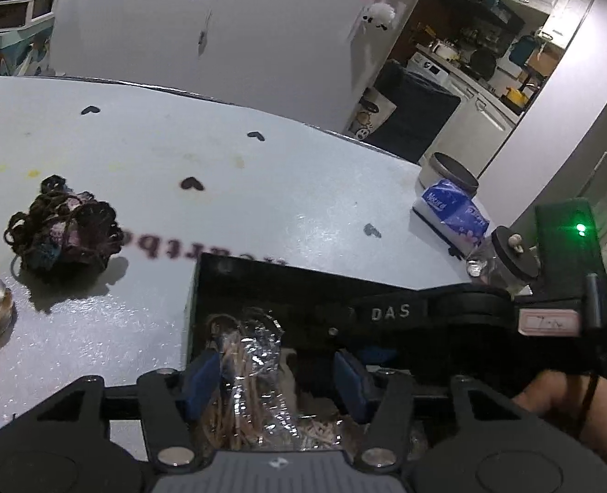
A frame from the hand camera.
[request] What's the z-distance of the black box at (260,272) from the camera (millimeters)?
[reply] 248 millimeters
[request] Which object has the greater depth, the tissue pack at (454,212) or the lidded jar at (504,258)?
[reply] the tissue pack
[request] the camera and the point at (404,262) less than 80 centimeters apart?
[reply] yes
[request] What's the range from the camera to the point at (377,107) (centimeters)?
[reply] 126.0 centimeters
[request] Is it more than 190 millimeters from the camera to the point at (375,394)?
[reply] no
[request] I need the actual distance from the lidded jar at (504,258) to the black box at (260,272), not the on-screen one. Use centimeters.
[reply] 36.5 centimeters
